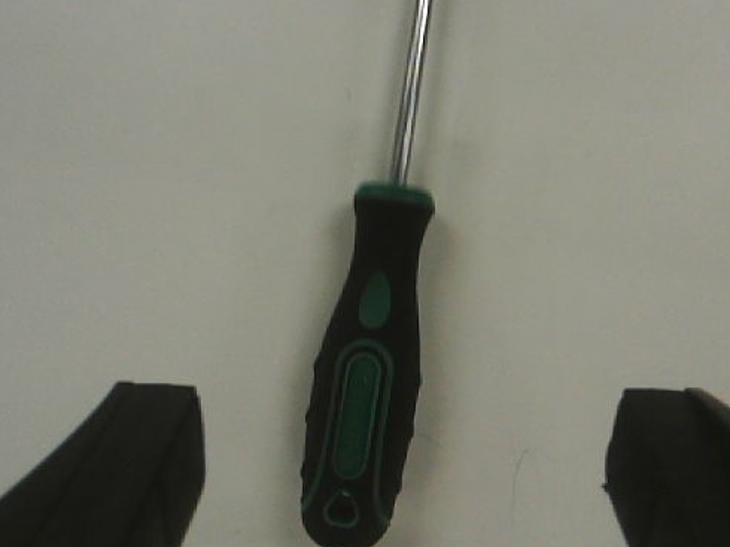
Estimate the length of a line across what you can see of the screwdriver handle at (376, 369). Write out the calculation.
True size ≈ 3.2 cm
Edges: (317, 359), (421, 377)
Apparent size = √((421 - 317)² + (377 - 359)²) = 106 px
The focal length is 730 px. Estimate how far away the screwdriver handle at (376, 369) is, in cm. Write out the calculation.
Depth = focal length · true size / apparent size = 730 · 3.2 / 106 = 22.0 cm
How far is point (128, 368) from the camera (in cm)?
24.3
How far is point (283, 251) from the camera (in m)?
0.246
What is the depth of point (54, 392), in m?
0.242
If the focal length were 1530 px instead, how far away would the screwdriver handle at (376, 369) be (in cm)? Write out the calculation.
Depth = focal length · true size / apparent size = 1530 · 3.2 / 106 = 46.2 cm
